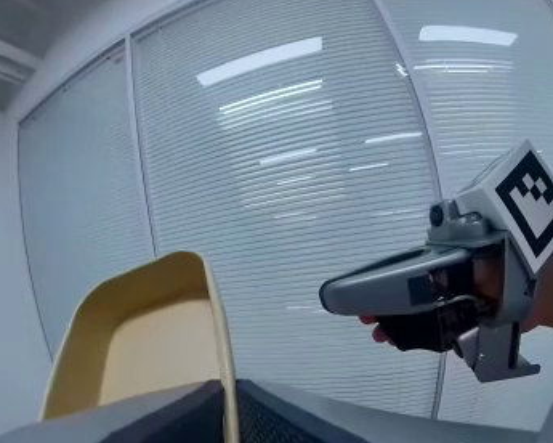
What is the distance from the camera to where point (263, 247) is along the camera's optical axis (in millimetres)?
887

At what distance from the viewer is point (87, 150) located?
102.8 centimetres

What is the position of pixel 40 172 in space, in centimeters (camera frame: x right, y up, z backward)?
(-144.0, 38.1, -109.6)

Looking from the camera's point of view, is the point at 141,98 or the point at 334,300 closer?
the point at 334,300

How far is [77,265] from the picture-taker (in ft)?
3.33

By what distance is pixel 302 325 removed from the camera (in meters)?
0.86

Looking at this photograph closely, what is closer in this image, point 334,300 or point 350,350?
point 334,300

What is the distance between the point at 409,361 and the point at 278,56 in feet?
4.18

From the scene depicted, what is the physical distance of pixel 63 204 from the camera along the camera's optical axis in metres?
1.05

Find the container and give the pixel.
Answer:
(137, 352)

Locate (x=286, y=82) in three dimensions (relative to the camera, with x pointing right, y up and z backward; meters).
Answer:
(0.050, 0.532, -0.902)

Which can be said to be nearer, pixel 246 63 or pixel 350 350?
pixel 350 350

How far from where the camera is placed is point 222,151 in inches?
36.35

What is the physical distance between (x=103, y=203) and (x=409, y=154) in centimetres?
131.1

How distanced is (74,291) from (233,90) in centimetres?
131.2

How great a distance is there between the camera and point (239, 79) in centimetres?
92.9

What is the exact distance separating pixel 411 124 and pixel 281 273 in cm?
71.5

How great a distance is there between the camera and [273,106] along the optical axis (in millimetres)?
904
